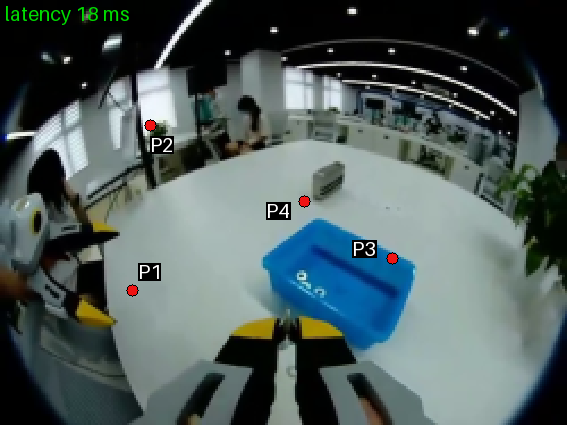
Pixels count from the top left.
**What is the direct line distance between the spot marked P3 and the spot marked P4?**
25.9 centimeters

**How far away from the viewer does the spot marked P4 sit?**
43.4 centimeters

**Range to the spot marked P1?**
22.5 centimeters

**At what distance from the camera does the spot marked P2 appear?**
267.9 centimeters

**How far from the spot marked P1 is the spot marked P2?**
413.2 centimeters

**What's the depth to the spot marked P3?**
21.6 centimeters

